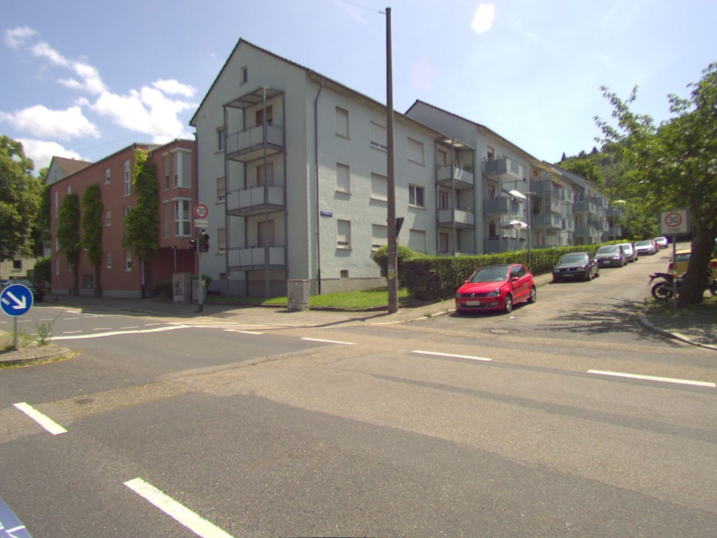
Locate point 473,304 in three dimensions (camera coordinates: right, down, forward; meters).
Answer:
(3.56, 1.07, 14.08)

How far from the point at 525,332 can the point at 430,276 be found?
5827 mm

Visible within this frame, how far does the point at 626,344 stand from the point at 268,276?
1617 cm

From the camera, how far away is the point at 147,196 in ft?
85.9

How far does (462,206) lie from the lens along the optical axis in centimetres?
3241

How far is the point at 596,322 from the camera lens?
39.5ft

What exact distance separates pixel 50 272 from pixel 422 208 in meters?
31.3

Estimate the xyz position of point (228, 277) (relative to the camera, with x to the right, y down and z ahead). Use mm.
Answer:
(-6995, 452, 23756)

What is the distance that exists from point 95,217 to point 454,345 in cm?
2877

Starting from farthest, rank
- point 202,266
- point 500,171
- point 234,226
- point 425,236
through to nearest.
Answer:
1. point 500,171
2. point 425,236
3. point 202,266
4. point 234,226

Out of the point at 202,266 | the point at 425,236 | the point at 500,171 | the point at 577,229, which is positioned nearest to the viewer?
the point at 202,266

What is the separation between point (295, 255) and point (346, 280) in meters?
3.15

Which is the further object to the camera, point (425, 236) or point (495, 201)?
point (495, 201)

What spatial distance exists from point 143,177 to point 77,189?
10404 millimetres

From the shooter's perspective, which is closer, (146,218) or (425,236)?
(146,218)

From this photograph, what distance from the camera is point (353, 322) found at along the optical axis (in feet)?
46.8

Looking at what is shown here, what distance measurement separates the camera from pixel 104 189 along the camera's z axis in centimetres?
2942

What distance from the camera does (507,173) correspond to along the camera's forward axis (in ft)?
104

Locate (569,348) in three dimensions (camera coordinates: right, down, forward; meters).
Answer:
(4.16, 1.53, 9.10)

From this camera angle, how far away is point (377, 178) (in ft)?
81.8

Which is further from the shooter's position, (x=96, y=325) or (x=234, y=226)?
(x=234, y=226)

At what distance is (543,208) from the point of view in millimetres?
43579

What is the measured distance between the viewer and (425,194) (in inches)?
1142
